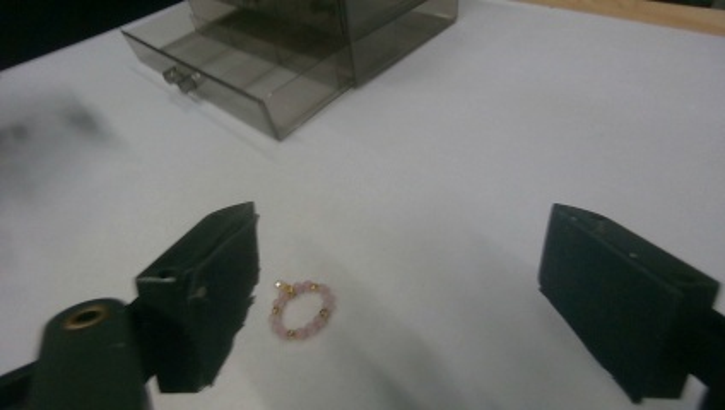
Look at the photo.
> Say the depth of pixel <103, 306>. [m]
Roughly 0.062 m
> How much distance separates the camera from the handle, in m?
Roughly 0.287 m
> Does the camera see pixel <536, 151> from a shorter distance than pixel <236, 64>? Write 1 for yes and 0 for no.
1
